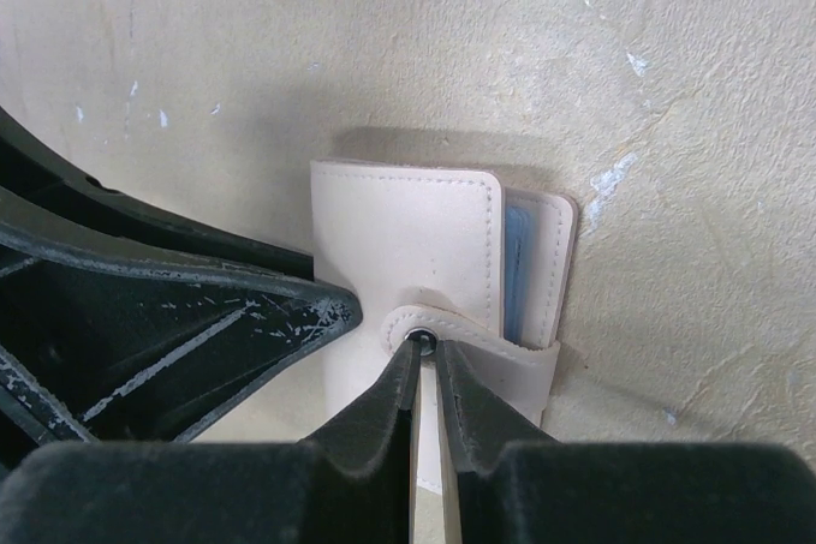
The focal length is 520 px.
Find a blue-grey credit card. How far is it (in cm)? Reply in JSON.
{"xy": [518, 215], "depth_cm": 13.9}
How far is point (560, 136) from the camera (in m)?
0.132
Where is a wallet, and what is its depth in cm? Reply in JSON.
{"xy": [447, 246], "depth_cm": 14.2}
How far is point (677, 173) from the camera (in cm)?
12.0
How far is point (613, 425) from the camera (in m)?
0.150
